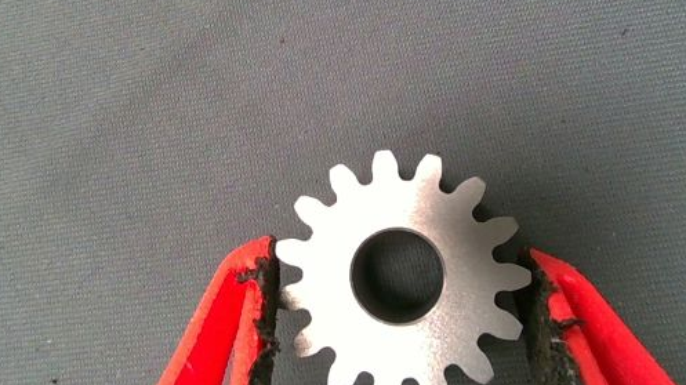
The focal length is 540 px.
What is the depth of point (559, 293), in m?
0.080
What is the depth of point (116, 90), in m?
0.125
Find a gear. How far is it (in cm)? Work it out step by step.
Position in the image: (412, 349)
Endpoints: (299, 309), (492, 258)
Apparent size = √((492 − 299)² + (309 − 258)²) = 200 px
Real size ≈ 3.3 cm
Distance = focal length × real size ÷ apparent size = 540 × 3.3 ÷ 200 = 8.9 cm
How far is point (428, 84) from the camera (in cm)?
11.4
